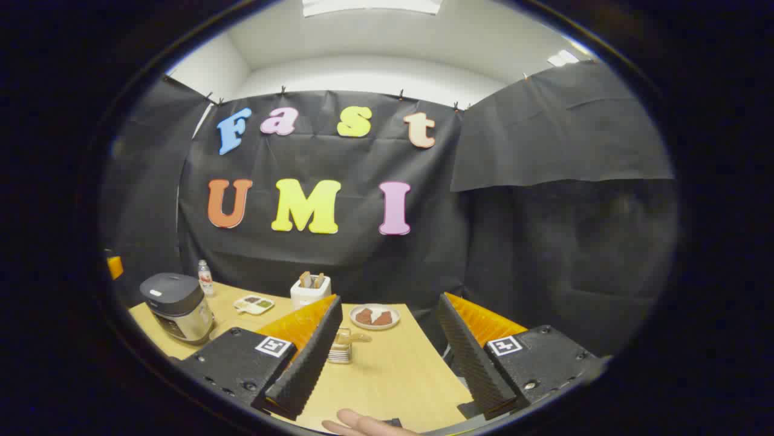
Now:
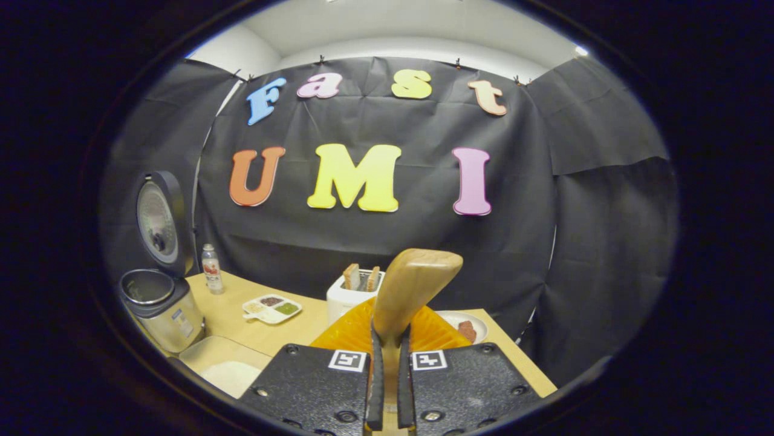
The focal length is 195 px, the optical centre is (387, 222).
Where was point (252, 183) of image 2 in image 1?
[227, 209]
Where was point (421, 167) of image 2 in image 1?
[356, 198]
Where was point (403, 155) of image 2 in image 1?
[342, 189]
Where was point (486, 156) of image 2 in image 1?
[407, 187]
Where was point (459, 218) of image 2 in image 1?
[385, 236]
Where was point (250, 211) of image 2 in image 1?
[227, 231]
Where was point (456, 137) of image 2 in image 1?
[385, 170]
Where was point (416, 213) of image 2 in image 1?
[352, 234]
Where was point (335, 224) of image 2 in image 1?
[292, 243]
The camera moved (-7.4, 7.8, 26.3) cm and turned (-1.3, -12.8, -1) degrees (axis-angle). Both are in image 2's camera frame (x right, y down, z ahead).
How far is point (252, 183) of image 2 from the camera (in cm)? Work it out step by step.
In image 1: (227, 209)
Lens distortion: too large to triangulate
Estimated depth ≈ 68.1 cm
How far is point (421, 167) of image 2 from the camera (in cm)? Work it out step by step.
In image 1: (356, 198)
Lens distortion: too large to triangulate
Estimated depth ≈ 71.0 cm
